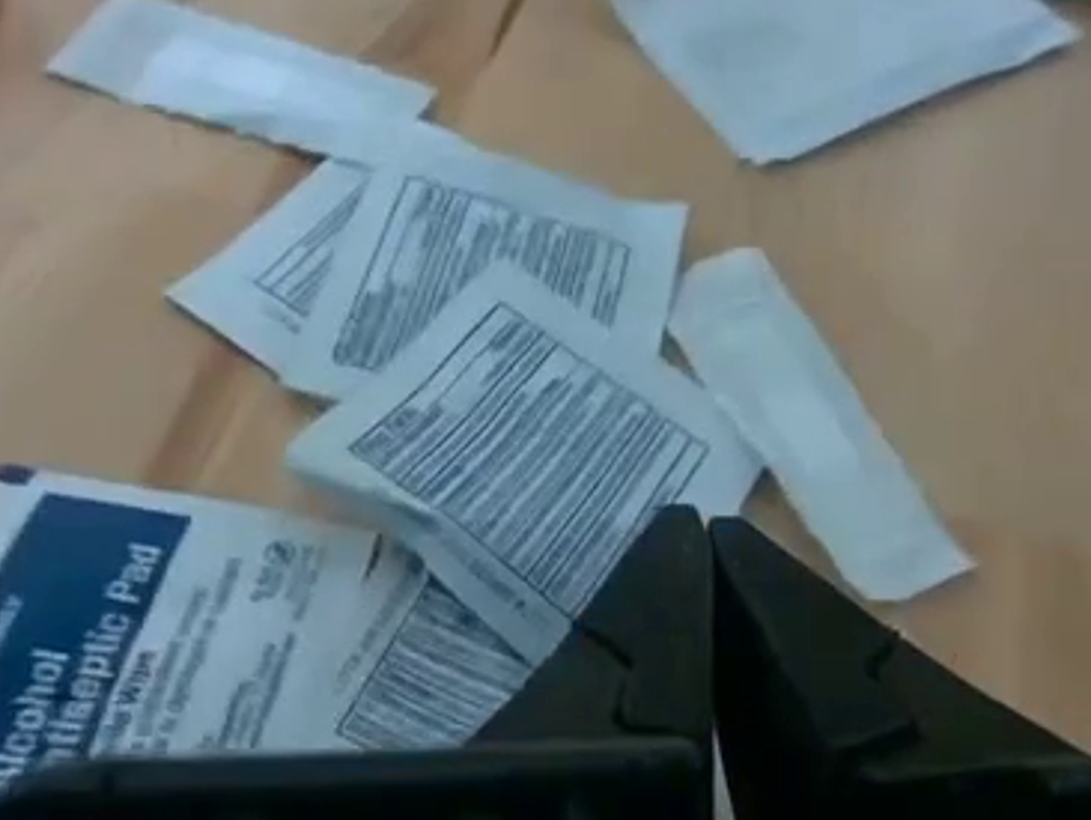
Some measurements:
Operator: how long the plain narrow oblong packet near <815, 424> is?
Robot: 6 cm
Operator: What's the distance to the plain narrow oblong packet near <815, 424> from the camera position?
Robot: 14 cm
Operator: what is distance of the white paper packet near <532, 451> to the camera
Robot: 13 cm
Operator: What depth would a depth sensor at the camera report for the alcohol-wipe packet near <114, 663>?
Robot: 11 cm
